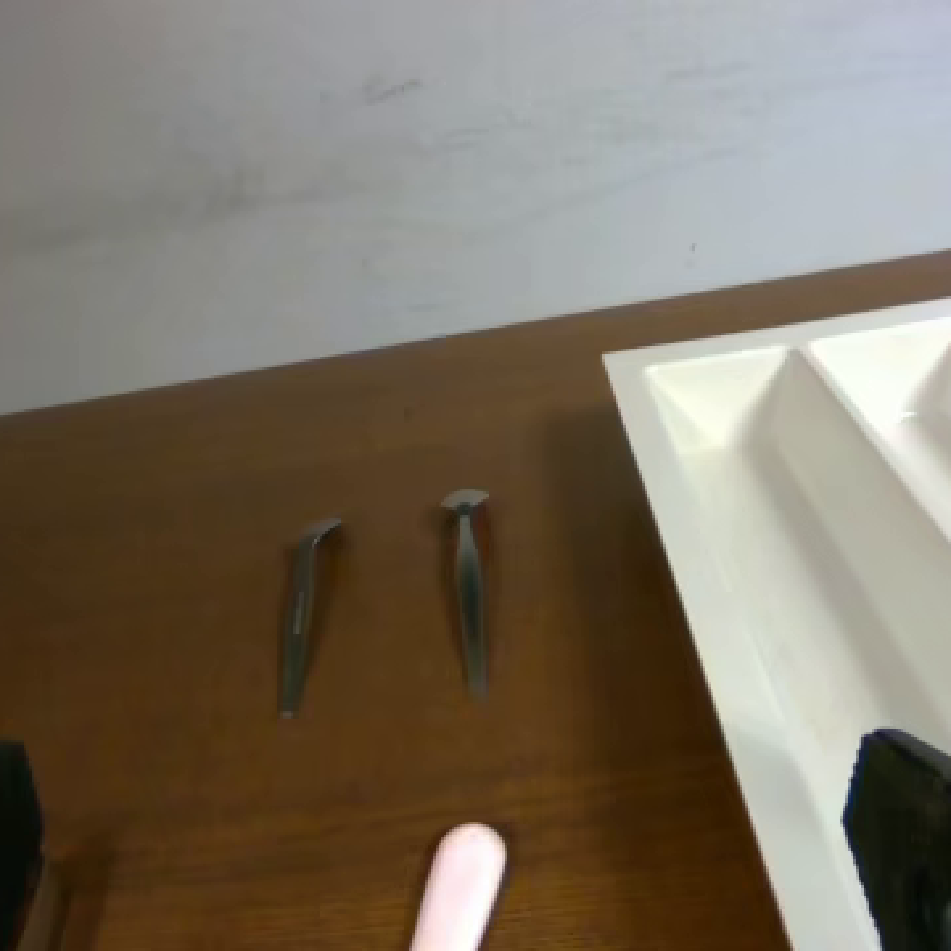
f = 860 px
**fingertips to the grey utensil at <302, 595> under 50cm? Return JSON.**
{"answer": true}

